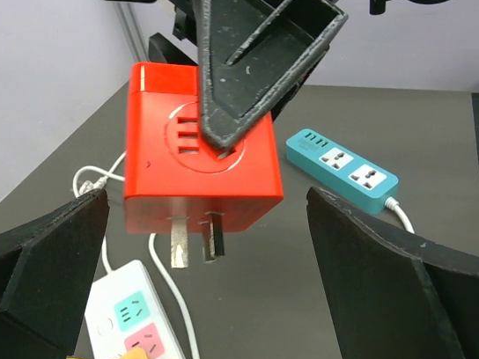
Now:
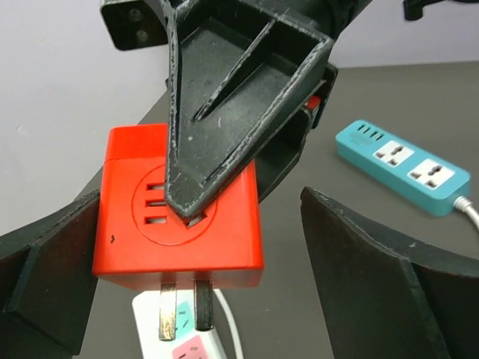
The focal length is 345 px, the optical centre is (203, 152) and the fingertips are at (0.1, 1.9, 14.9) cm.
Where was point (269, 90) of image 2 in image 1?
[288, 50]
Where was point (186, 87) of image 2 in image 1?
[214, 35]
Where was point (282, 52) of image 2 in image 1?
[296, 20]
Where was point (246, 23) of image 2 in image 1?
out of view
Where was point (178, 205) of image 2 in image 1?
[216, 136]
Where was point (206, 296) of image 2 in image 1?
[219, 231]
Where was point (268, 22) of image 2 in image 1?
out of view
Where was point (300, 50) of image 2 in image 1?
[317, 20]
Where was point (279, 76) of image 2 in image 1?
[294, 40]
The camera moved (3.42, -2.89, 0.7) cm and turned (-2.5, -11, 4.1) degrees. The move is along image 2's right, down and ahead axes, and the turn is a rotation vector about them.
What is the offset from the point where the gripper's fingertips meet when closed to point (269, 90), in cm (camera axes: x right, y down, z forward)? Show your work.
Same point in image 1: (288, 50)
Lens distortion: small
Without the rotation = (288, 50) rotated by (2.5, 11, -4.1) degrees = (356, 17)
Shift in x = 356 - 269 = 87 px
Pixels from centre = 356 - 203 = 153 px
Depth = (focal length × move right - pixels from centre × move ahead) / shift = (345 × 3.42 - 153 × 0.7) / 87 = (1179.9 - 107.1) / 87 = 1072.8 / 87 = 12.3 cm
Right of the camera = (x - centre x) × depth / focal length = (269 - 203) × 12.3 / 345 = 2.4 cm
Down from the camera = (y - centre y) × depth / focal length = (90 - 152) × 12.3 / 345 = -2.2 cm
Offset = (right, down, depth) - fingertips = (2.4, -2.2, 12.3) - (0.1, 1.9, 14.9) = (2.3, -4.1, -2.6) cm
Is that point where the fingertips would close? no
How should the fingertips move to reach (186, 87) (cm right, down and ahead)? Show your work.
Same point in image 1: (214, 35)
Lens distortion: small
Without the rotation = (214, 35) rotated by (2.5, 11, -4.1) degrees = (273, 12)
Shift in x = 273 - 186 = 87 px
Pixels from centre = 273 - 203 = 70 px
Depth = (focal length × move right - pixels from centre × move ahead) / shift = (345 × 3.42 - 70 × 0.7) / 87 = (1179.9 - 49) / 87 = 1130.9 / 87 = 13.0 cm
Right of the camera = (x - centre x) × depth / focal length = (186 - 203) × 13.0 / 345 = -0.6 cm
Down from the camera = (y - centre y) × depth / focal length = (87 - 152) × 13.0 / 345 = -2.4 cm
Offset = (right, down, depth) - fingertips = (-0.6, -2.4, 13.0) - (0.1, 1.9, 14.9) = (-0.7, -4.3, -1.9) cm
Is that point where the fingertips would close? no
